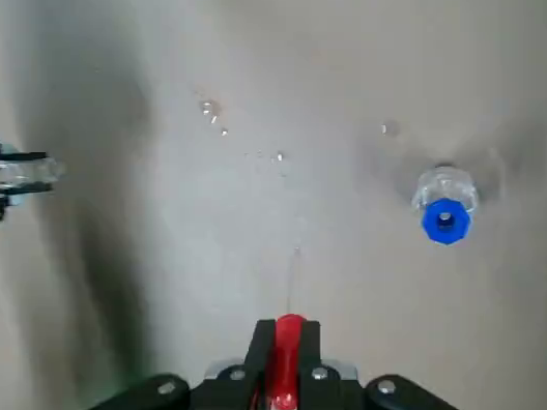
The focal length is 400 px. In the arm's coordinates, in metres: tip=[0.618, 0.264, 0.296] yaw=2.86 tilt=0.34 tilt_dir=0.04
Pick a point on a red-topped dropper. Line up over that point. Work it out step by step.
Red-topped dropper: at (284, 360)
Spot straight below the gripper: (393, 192)
Error right in the picture ≈ 0.005 m (measured parallel to the ground, though from here the point appears left of the landing spot)
Error up in the picture ≈ 0.005 m (measured parallel to the ground, though from here the point appears below the landing spot)
Picture right, in the arm's axes = (cos(yaw), sin(yaw)) = (cos(2.86), sin(2.86)) = (-0.961, 0.278)
Picture up, in the arm's axes = (-sin(yaw), cos(yaw)) = (-0.278, -0.961)
Move = error right * picture right + error up * picture up = 0.005 * (-0.961, 0.278) + 0.005 * (-0.278, -0.961) = (-0.006, -0.003) m
Target = tip + move = (0.618, 0.264) + (-0.006, -0.003) = (0.612, 0.261) m
Distance to move = sqrt((-0.006)^2 + (-0.003)^2) = 0.007 m
Lined up already (within 0.02 m)? 0.007 < 0.02, so yes
